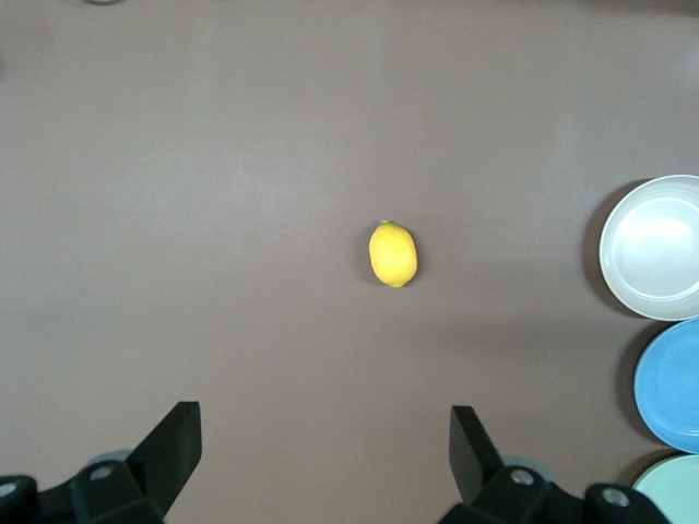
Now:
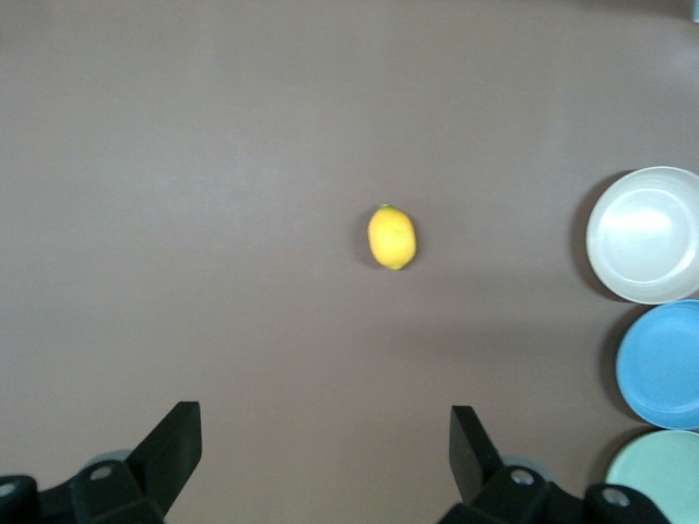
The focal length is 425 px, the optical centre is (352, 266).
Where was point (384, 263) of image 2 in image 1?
[386, 281]
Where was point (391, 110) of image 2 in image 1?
[391, 123]
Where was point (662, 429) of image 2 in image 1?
[684, 453]
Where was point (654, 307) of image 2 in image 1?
[675, 323]
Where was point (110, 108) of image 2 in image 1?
[112, 129]
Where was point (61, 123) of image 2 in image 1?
[65, 145]
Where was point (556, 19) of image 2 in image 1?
[563, 22]
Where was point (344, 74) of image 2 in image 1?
[343, 88]
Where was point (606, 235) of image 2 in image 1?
[621, 248]
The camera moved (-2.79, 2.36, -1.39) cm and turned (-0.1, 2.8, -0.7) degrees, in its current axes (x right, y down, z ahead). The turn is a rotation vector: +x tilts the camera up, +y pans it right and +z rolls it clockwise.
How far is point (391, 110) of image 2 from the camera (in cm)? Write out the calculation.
In image 1: (391, 123)
Lens distortion: small
Corrected for the turn = (391, 123) rotated by (0.1, -2.8, 0.7) degrees = (372, 123)
Shift in x = 372 - 391 = -19 px
Pixels from centre = 372 - 352 = 20 px
Depth = (focal length · move right - pixels from centre · move ahead) / shift = (425 · (-2.79) - 20 · (-1.39)) / (-19) = (-1185.75 - (-27.8)) / (-19) = -1157.95 / (-19) = 60.9 cm
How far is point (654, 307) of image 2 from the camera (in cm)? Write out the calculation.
In image 1: (675, 323)
Lens distortion: small
Corrected for the turn = (675, 323) rotated by (0.1, -2.8, 0.7) degrees = (643, 324)
Shift in y = 324 - 307 = 17 px
Pixels from centre = 324 - 266 = 58 px
Depth = (focal length · move down - pixels from centre · move ahead) / shift = (425 · 2.36 - 58 · (-1.39)) / 17 = (1003 - (-80.62)) / 17 = 1083.62 / 17 = 63.7 cm
